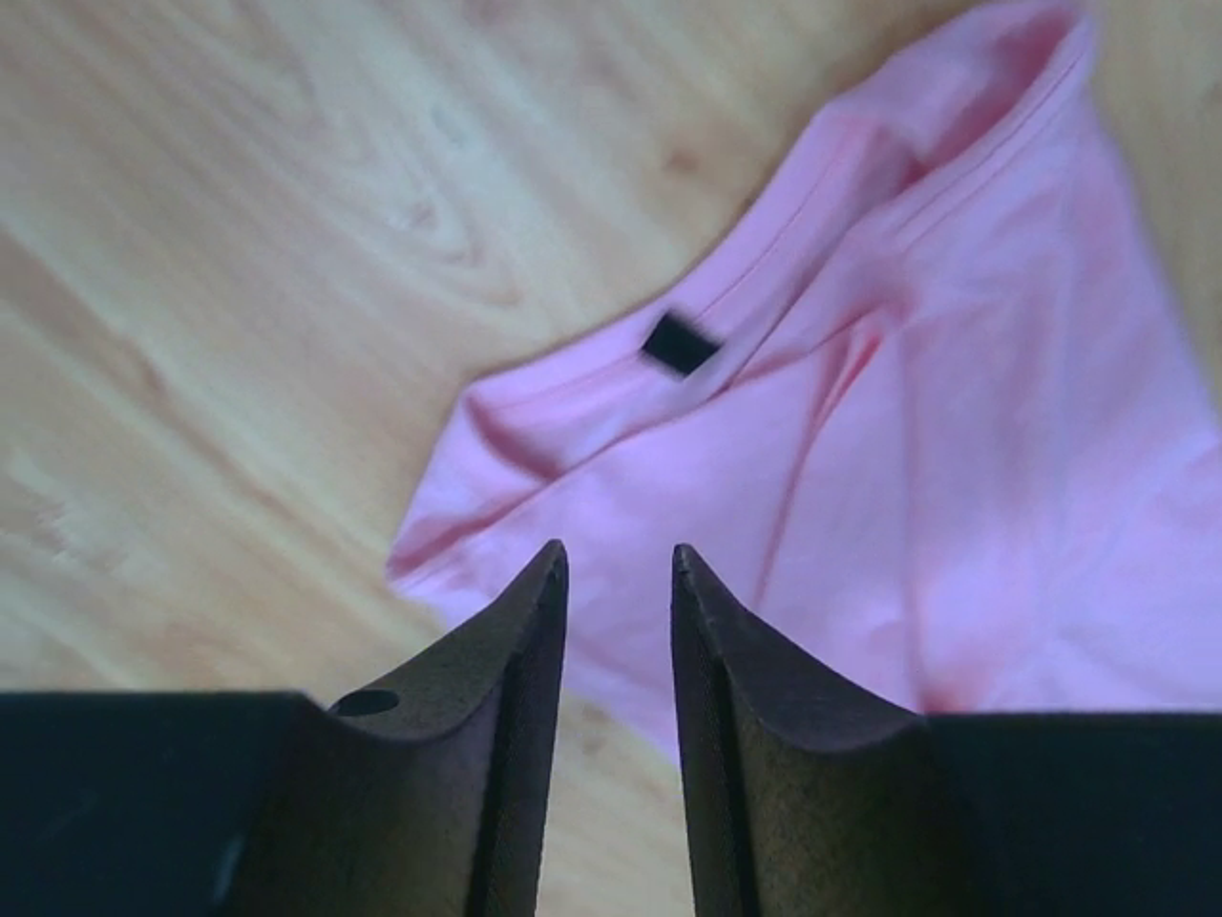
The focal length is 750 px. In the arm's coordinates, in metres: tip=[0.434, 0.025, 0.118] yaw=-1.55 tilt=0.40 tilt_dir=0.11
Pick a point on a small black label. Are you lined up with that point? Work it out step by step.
Small black label: at (676, 344)
Where the gripper would land: (633, 383)
Offset right in the image: about 0.013 m
Offset up in the image: about 0.014 m
Image right, in the arm's axes = (cos(yaw), sin(yaw)) = (cos(-1.55), sin(-1.55)) = (0.021, -1.000)
Image up, in the arm's axes = (-sin(yaw), cos(yaw)) = (1.000, 0.021)
Move = offset right * image right + offset up * image up = 0.013 * (0.021, -1.000) + 0.014 * (1.000, 0.021) = (0.014, -0.013) m
Target = tip + move = (0.434, 0.025) + (0.014, -0.013) = (0.448, 0.012) m
Length of the move = sqrt(0.014^2 + (-0.013)^2) = 0.019 m
Lined up (within 0.02 m)? 0.019 < 0.02, so yes
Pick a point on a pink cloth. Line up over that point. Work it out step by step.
Pink cloth: at (955, 497)
Where the gripper would land: (633, 383)
Offset right in the image: about 0.110 m
Offset up in the image: about -0.038 m
Image right, in the arm's axes = (cos(yaw), sin(yaw)) = (cos(-1.55), sin(-1.55)) = (0.021, -1.000)
Image up, in the arm's axes = (-sin(yaw), cos(yaw)) = (1.000, 0.021)
Move = offset right * image right + offset up * image up = 0.110 * (0.021, -1.000) + (-0.038) * (1.000, 0.021) = (-0.036, -0.111) m
Target = tip + move = (0.434, 0.025) + (-0.036, -0.111) = (0.398, -0.086) m
Length of the move = sqrt((-0.036)^2 + (-0.111)^2) = 0.117 m
Lined up before the move (within 0.02 m)? 0.117 >= 0.02, so no
